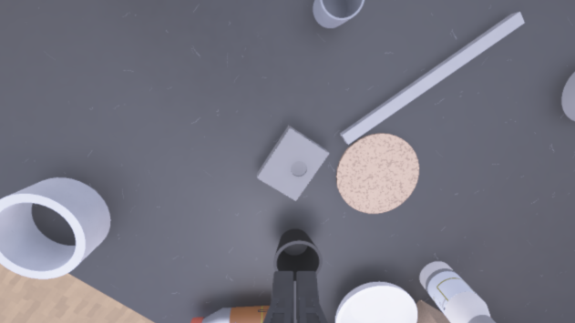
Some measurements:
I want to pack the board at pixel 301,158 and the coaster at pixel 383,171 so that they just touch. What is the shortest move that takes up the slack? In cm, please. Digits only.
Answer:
2.1
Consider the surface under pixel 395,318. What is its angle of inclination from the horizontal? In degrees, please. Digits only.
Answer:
37
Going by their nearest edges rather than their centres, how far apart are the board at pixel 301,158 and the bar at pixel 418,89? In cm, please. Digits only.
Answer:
2.3
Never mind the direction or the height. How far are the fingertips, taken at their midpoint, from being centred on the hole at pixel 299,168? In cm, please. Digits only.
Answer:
2.1
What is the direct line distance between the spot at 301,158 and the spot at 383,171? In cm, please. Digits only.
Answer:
10.2
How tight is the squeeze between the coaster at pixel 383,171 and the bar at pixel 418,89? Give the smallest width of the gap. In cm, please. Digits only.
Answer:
0.6
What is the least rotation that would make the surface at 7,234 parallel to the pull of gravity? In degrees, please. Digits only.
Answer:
0
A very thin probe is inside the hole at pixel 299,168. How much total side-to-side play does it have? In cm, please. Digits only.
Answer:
1.8
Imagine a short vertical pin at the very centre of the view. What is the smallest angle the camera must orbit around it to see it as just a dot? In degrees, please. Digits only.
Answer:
16
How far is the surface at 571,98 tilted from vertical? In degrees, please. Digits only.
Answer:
0
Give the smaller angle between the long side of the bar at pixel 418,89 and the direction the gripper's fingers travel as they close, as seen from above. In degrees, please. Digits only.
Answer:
35
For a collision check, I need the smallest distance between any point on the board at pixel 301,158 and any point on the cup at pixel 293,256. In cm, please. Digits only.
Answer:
4.0
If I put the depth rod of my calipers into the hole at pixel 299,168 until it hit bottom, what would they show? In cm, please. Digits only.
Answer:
0.4
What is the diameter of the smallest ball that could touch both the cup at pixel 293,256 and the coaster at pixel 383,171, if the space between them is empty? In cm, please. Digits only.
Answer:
6.1
